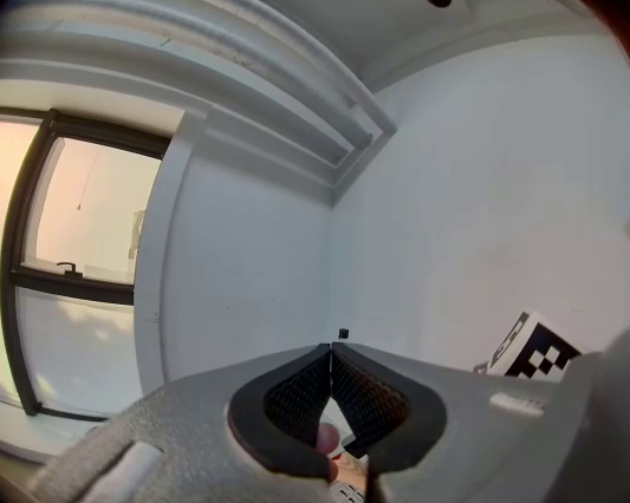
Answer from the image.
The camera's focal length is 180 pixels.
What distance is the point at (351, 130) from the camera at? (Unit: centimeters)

101.4 centimeters

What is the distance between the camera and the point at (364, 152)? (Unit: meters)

1.123 meters

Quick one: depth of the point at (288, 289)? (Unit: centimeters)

102.2 centimeters

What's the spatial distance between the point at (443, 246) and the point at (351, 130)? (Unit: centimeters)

90.5 centimeters

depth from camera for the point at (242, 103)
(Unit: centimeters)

84.9 centimeters

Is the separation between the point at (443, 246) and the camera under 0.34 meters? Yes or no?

no

